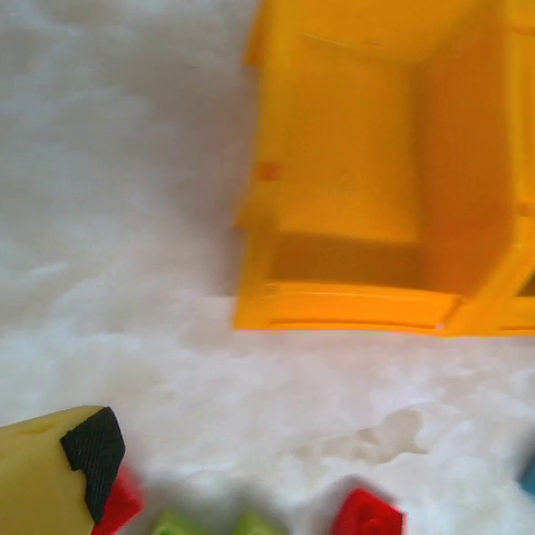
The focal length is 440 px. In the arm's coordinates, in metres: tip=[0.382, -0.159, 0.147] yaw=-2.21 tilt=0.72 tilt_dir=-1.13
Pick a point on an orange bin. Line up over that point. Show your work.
Orange bin: at (420, 125)
Spot straight below the gripper: (229, 381)
Offset right in the image ≈ 0.107 m
Offset up in the image ≈ 0.152 m
Image right, in the arm's axes = (cos(yaw), sin(yaw)) = (cos(-2.21), sin(-2.21)) = (-0.597, -0.803)
Image up, in the arm's axes = (-sin(yaw), cos(yaw)) = (0.803, -0.597)
Move = offset right × image right + offset up × image up = 0.107 × (-0.597, -0.803) + 0.152 × (0.803, -0.597) = (0.058, -0.177) m
Target = tip + move = (0.382, -0.159) + (0.058, -0.177) = (0.440, -0.336) m
Length of the move = √(0.058² + (-0.177)²) = 0.186 m
Lined up before the move (within 0.02 m)? 0.186 ≥ 0.02, so no
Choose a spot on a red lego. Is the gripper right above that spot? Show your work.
Red lego: at (366, 515)
Spot straight below the gripper: (229, 381)
Offset right in the image ≈ 0.070 m
Offset up in the image ≈ -0.067 m
Image right, in the arm's axes = (cos(yaw), sin(yaw)) = (cos(-2.21), sin(-2.21)) = (-0.597, -0.803)
Image up, in the arm's axes = (-sin(yaw), cos(yaw)) = (0.803, -0.597)
Move = offset right × image right + offset up × image up = 0.070 × (-0.597, -0.803) + (-0.067) × (0.803, -0.597) = (-0.096, -0.016) m
Target = tip + move = (0.382, -0.159) + (-0.096, -0.016) = (0.286, -0.175) m
Length of the move = √((-0.096)² + (-0.016)²) = 0.097 m
Lined up (within 0.02 m)? 0.097 ≥ 0.02, so no
